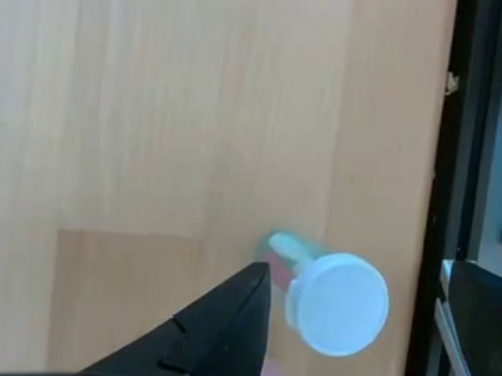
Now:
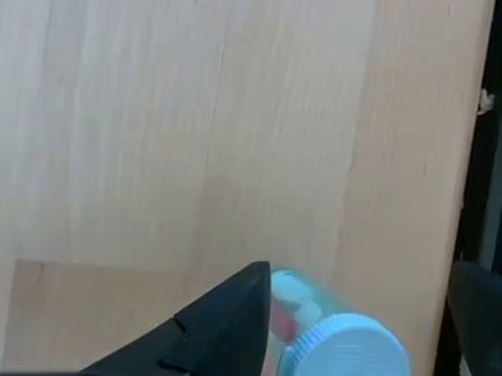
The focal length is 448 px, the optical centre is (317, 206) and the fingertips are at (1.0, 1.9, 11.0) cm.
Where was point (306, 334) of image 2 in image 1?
[304, 273]
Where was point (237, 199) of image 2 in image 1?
[242, 174]
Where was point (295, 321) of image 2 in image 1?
[294, 272]
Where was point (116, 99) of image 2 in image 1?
[136, 93]
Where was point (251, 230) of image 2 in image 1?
[254, 200]
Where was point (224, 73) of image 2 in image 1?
[226, 68]
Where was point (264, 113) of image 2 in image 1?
[261, 102]
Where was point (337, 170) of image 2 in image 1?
[324, 148]
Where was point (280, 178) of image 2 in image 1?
[277, 155]
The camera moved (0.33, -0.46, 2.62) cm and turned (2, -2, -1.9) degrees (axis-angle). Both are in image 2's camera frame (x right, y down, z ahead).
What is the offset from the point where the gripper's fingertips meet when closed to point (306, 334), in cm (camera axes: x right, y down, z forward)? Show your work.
In image 1: (304, 273)
Lens distortion: small
Without the rotation = (304, 273) rotated by (-2, 2, 1.9) degrees = (317, 289)
Parallax in y = 289 − 334 = -45 px
Pixels from centre = 289 − 206 = 83 px
Depth = (focal length × move down − pixels from centre × move ahead) ÷ parallax = (448 × (-0.46) − 83 × 2.62) ÷ (-45) = (-206.08 − 217.46) ÷ (-45) = -423.54 ÷ (-45) = 9.4 cm
Right of the camera = (x − centre x) × depth ÷ focal length = (306 − 317) × 9.4 ÷ 448 = -0.2 cm
Down from the camera = (y − centre y) × depth ÷ focal length = (334 − 206) × 9.4 ÷ 448 = 2.7 cm
Offset = (right, down, depth) − fingertips = (-0.2, 2.7, 9.4) − (1.0, 1.9, 11.0) = (-1.2, 0.8, -1.6) cm
Is that point where the fingertips would close? yes
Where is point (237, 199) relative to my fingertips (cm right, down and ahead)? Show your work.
In image 1: (242, 174)
Lens distortion: small
Without the rotation = (242, 174) rotated by (-2, 2, 1.9) degrees = (259, 188)
Parallax in x = 259 − 237 = 22 px
Pixels from centre = 259 − 317 = -58 px
Depth = (focal length × move right − pixels from centre × move ahead) ÷ parallax = (448 × 0.33 − (-58) × 2.62) ÷ 22 = (147.84 − (-151.96)) ÷ 22 = 299.8 ÷ 22 = 13.6 cm
Right of the camera = (x − centre x) × depth ÷ focal length = (237 − 317) × 13.6 ÷ 448 = -2.4 cm
Down from the camera = (y − centre y) × depth ÷ focal length = (199 − 206) × 13.6 ÷ 448 = -0.2 cm
Offset = (right, down, depth) − fingertips = (-2.4, -0.2, 13.6) − (1.0, 1.9, 11.0) = (-3.4, -2.1, 2.6) cm
Is that point where the fingertips would close? no
